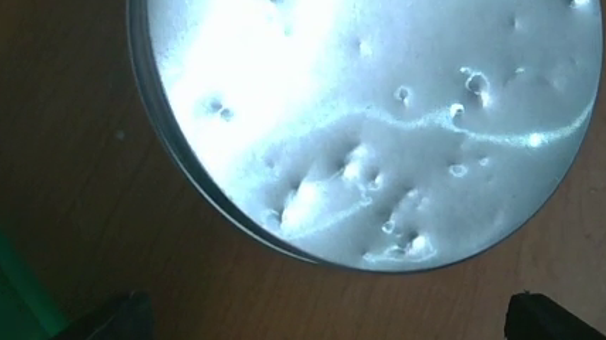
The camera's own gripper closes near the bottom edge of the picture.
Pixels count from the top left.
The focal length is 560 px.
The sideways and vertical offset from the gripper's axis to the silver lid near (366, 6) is 0.01 m right and 0.05 m up.
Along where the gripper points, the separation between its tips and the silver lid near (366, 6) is 0.02 m.
